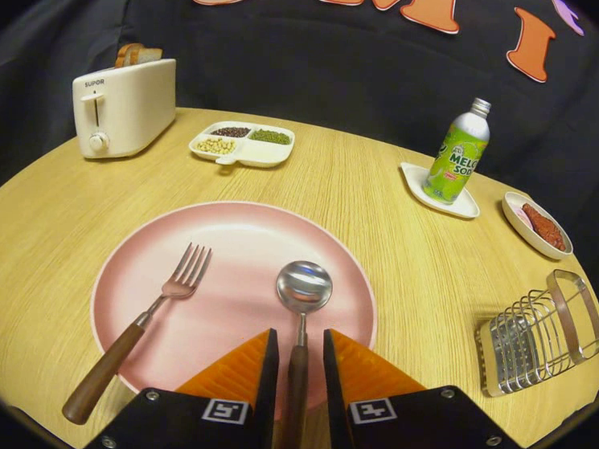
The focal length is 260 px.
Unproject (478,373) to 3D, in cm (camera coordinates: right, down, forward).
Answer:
(15.5, 14.7, 15.0)

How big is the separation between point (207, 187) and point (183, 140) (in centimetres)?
18.3

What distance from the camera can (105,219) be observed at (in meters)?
0.23

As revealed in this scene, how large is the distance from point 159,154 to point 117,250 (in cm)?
25.3

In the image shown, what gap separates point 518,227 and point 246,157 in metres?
0.47

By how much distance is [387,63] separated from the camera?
505 mm

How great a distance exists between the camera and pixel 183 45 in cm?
56.3

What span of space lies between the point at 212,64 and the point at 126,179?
56.2cm

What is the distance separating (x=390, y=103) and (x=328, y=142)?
0.26 metres

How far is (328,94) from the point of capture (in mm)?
606

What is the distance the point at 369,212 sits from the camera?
0.32 meters

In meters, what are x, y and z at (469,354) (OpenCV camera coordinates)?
(0.149, 0.130, 0.167)

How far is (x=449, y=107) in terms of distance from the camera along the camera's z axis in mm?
540

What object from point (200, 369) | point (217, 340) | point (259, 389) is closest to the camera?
point (259, 389)

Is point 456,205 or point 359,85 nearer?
point 456,205

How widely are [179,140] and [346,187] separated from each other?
29.8 centimetres

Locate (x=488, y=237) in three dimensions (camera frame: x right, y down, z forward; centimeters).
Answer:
(28.3, 2.1, 32.1)

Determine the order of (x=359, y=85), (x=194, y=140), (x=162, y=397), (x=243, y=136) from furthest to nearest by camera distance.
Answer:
(x=359, y=85) > (x=243, y=136) > (x=194, y=140) > (x=162, y=397)

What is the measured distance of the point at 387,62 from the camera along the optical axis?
504 millimetres

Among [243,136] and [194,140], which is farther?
[243,136]

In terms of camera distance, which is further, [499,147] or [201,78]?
[201,78]

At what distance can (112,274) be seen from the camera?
15.6 centimetres

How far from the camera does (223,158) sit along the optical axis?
32.4cm
